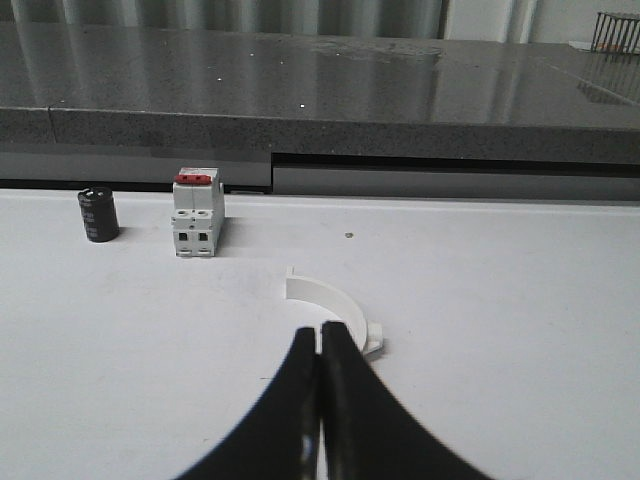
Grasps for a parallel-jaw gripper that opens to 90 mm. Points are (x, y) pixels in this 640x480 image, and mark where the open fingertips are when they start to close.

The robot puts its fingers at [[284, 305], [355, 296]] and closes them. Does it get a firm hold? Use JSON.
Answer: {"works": true}

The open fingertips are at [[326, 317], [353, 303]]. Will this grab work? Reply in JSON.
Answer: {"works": true}

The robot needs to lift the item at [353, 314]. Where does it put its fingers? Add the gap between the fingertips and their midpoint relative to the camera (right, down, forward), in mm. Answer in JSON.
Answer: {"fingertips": [[324, 325], [351, 293]], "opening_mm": 47, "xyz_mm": [17, 65, 395]}

